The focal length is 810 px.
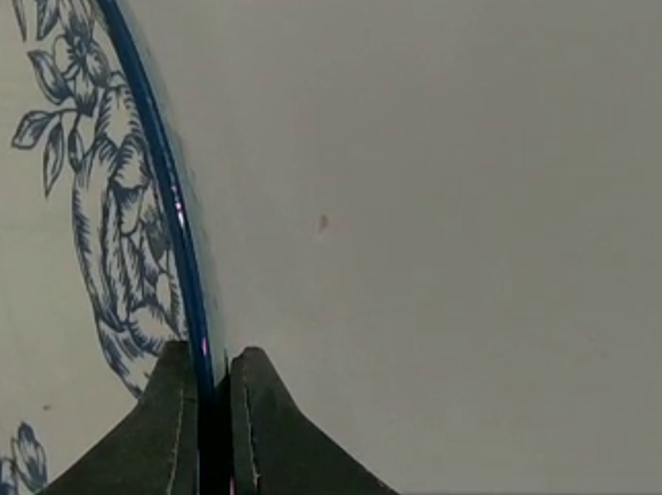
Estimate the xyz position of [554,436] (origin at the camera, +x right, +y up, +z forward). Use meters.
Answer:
(0.079, -0.068, 0.303)

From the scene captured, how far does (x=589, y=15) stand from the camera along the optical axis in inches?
10.03

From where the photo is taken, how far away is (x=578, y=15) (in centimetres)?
25.7

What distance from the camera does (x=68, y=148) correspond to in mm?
177

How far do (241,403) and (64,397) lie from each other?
0.110m

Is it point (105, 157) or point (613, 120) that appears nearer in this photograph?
point (105, 157)

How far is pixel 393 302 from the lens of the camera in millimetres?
342

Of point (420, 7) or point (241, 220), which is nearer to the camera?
point (420, 7)

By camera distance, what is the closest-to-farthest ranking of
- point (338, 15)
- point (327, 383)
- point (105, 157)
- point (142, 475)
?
1. point (142, 475)
2. point (105, 157)
3. point (338, 15)
4. point (327, 383)

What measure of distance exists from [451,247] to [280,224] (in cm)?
9.6

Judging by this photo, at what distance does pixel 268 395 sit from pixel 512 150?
19.2cm

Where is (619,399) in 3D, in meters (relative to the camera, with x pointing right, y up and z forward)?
(0.095, -0.051, 0.281)

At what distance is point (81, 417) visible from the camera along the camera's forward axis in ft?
0.652

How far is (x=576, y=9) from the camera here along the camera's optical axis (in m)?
0.257

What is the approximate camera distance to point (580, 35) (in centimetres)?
25.9

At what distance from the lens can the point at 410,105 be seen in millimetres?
310

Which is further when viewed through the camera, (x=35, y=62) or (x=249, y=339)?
(x=249, y=339)

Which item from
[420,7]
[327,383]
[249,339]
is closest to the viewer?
[420,7]

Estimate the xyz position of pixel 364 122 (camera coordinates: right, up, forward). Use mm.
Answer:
(13, 50, 327)

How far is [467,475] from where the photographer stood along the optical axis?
33.7 centimetres

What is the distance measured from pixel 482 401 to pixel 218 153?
17.4cm

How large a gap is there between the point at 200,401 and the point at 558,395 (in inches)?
8.12

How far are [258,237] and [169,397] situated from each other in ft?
0.929
